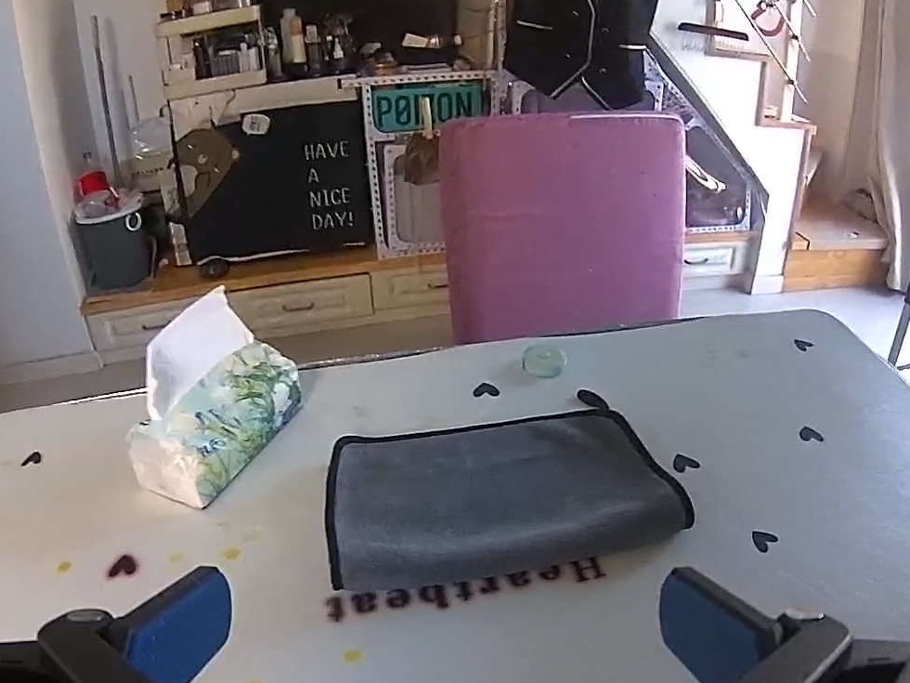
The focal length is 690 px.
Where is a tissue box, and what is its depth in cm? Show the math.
Pixel: (222, 422)
Edges: (189, 387), (247, 462)
Apparent span = √((247 - 189)² + (462 - 387)²) = 95 px
Physical span ≈ 8.8 cm
Depth = focal length × physical span / apparent span = 690 × 8.8 / 95 = 63.9 cm
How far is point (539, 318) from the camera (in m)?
2.09
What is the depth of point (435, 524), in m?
0.56
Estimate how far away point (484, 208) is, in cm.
188.4
